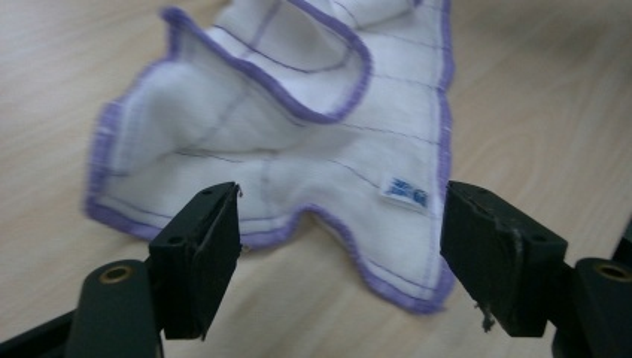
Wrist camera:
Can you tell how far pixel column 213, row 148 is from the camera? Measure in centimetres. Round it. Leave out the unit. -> 16
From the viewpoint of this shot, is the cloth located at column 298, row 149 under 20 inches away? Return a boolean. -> True
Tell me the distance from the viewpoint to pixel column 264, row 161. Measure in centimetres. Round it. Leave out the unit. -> 16
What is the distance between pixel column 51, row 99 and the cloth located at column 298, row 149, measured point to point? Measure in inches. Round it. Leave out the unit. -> 5
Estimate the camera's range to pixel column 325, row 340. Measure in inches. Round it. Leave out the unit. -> 5
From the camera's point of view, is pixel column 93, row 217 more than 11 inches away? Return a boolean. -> False
